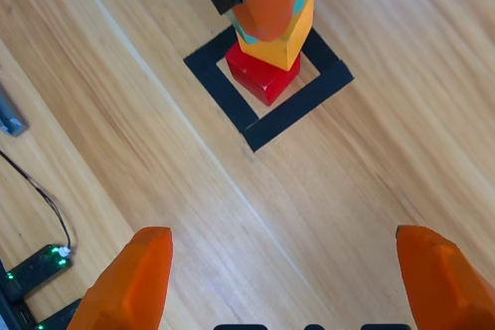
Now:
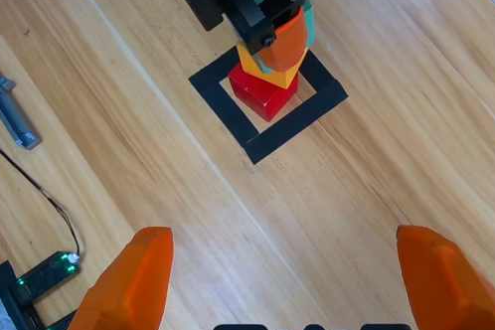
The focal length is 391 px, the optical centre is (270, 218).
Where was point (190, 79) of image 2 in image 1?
[185, 60]
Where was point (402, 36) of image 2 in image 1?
[412, 12]
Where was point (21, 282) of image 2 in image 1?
[10, 277]
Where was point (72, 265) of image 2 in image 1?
[63, 259]
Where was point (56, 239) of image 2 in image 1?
[46, 231]
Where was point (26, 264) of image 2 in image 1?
[15, 258]
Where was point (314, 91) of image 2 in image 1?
[318, 73]
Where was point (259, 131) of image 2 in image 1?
[259, 116]
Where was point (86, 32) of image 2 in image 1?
[74, 9]
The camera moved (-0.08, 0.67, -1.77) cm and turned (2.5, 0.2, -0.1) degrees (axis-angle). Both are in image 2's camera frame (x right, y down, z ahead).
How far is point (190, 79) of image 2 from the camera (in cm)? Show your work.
In image 1: (185, 60)
Lens distortion: small
With the camera's turn undone = (185, 60) rotated by (-2.5, -0.2, 0.1) degrees = (185, 79)
Disparity in x = 185 − 190 = -5 px, too small to triangulate
Depth ≈ 35.4 cm
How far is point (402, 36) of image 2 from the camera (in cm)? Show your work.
In image 1: (412, 12)
Lens distortion: small
With the camera's turn undone = (412, 12) rotated by (-2.5, -0.2, 0.1) degrees = (408, 34)
Disparity in x = 408 − 402 = 6 px, too small to triangulate
Depth ≈ 34.3 cm
